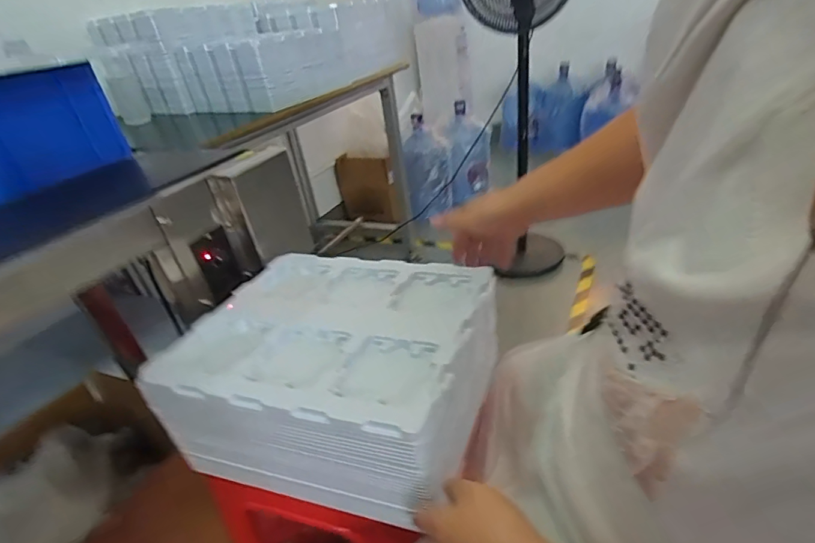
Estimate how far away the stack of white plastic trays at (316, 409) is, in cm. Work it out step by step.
Edge pixels: (137, 382), (488, 382)
True size: about 43.0 cm
Size in the image = 488 - 137 = 351 px
Focal length: about 450 px
Distance = focal length * true size / size in the image = 450 * 43.0 / 351 = 55.1 cm
